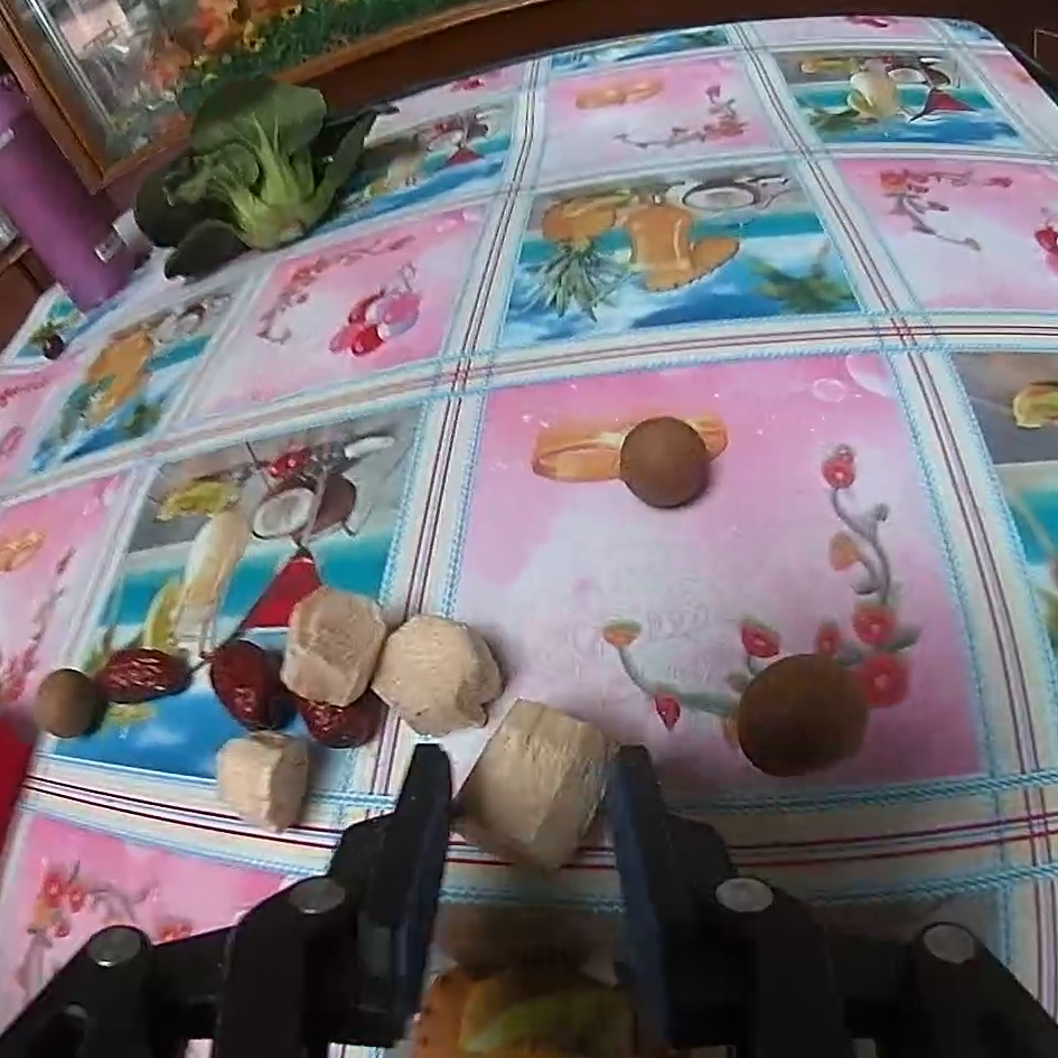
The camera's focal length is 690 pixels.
From the camera's viewpoint, the farther of the brown round fruit @ <802, 715> and the purple thermos bottle @ <74, 215> is the purple thermos bottle.
The camera sees the blocky beige fruit chunk @ <527, 801> at a depth of 12 centimeters.
